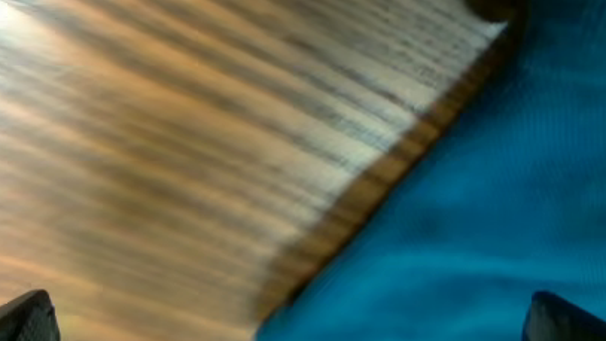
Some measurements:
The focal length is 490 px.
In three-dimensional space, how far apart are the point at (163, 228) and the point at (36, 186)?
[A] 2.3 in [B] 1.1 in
[B] 1.1 in

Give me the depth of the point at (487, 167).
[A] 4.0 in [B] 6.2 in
[A] 4.0 in

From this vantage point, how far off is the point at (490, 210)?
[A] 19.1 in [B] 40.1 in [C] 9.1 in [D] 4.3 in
[D] 4.3 in

